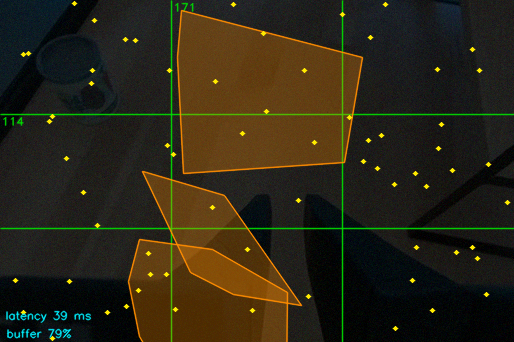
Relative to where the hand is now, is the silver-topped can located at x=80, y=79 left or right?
Left.
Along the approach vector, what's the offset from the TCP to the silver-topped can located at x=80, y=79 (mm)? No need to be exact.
278 mm.
